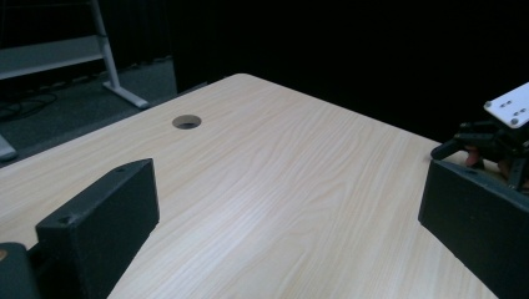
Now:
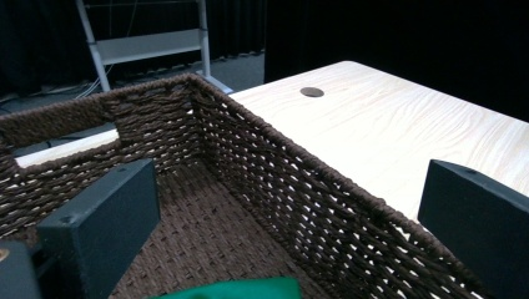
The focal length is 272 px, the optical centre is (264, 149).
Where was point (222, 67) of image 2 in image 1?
[135, 76]
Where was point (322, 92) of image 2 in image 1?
[199, 121]
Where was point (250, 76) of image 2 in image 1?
[167, 84]
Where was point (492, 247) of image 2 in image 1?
on the gripper
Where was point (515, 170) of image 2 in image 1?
[397, 198]
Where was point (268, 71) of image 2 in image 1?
[179, 82]
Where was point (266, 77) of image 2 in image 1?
[178, 88]
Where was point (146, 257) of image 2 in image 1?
out of view
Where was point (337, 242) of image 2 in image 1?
out of view
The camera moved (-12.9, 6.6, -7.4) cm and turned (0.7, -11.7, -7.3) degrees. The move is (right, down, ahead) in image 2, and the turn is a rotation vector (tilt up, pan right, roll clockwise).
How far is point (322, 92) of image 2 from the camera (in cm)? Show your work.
Same point in image 1: (199, 121)
Lens distortion: small
Corrected for the turn = (199, 121) rotated by (-0.7, 11.7, 7.3) degrees = (259, 121)
Disparity in x = 259 - 322 = -63 px
Pixels from centre = 259 - 264 = -5 px
Depth = (focal length * move right - pixels from centre * move ahead) / disparity = (272 * (-12.9) - (-5) * (-7.4)) / (-63) = (-3508.8 - 37) / (-63) = -3545.8 / (-63) = 56.3 cm
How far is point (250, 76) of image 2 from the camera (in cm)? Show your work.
Same point in image 1: (167, 84)
Lens distortion: small
Corrected for the turn = (167, 84) rotated by (-0.7, 11.7, 7.3) degrees = (234, 83)
Disparity in x = 234 - 250 = -16 px
Pixels from centre = 234 - 264 = -30 px
Depth = (focal length * move right - pixels from centre * move ahead) / disparity = (272 * (-12.9) - (-30) * (-7.4)) / (-16) = (-3508.8 - 222) / (-16) = -3730.8 / (-16) = 233.2 cm
